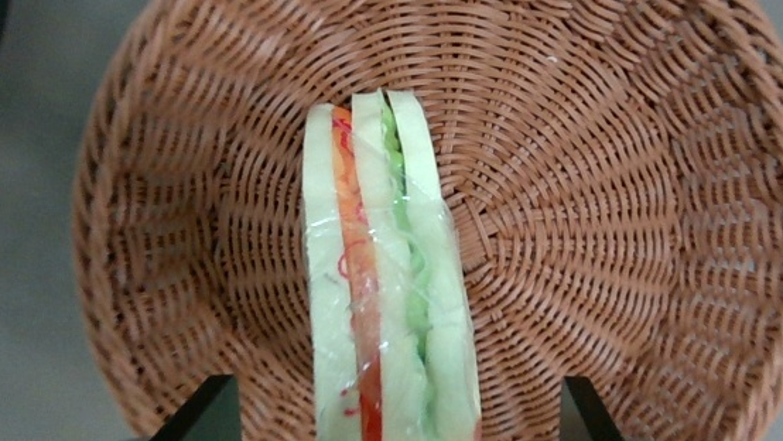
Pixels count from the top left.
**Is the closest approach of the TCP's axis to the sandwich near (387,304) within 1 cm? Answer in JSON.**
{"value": false}

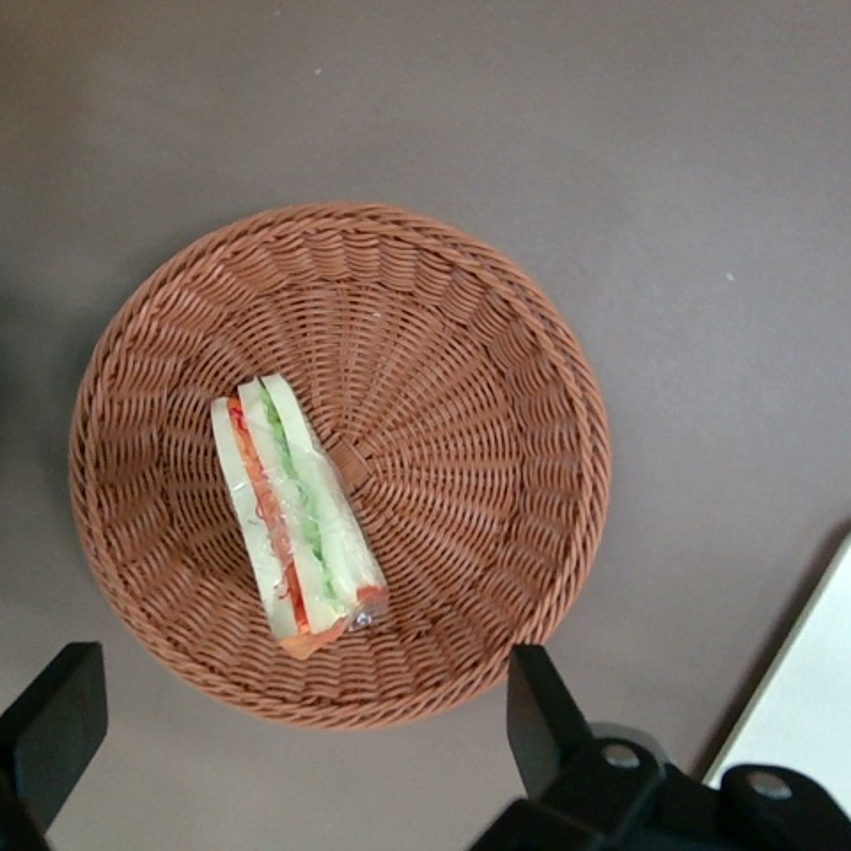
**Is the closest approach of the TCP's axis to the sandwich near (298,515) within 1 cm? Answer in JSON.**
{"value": false}

